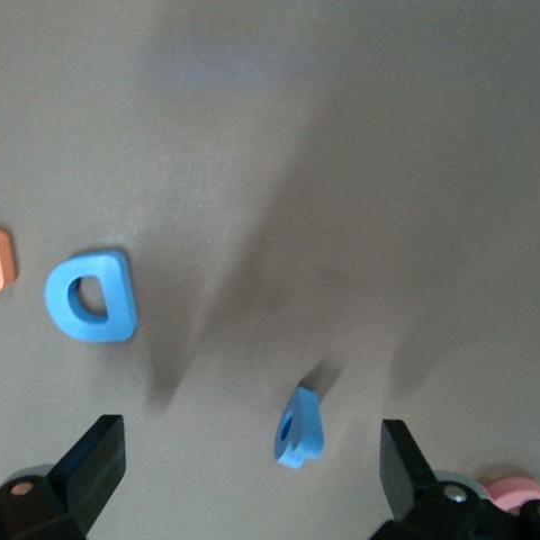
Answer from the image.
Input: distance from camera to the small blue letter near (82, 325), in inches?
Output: roughly 6.0 in
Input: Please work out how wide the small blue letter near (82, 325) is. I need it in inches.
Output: roughly 1.2 in
